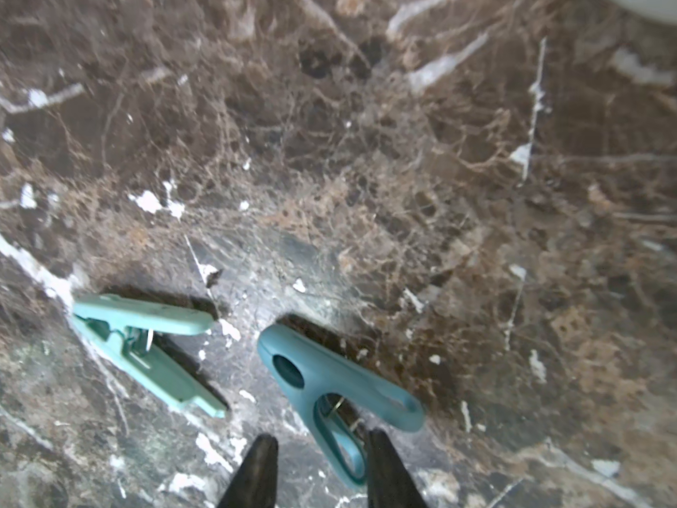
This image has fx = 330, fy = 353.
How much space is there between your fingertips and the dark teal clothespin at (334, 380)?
1.9 centimeters.

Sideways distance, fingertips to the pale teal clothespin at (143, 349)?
7.0 centimeters left.

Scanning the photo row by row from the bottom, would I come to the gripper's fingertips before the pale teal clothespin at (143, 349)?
Yes.

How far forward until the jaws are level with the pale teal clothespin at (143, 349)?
3.7 centimeters.

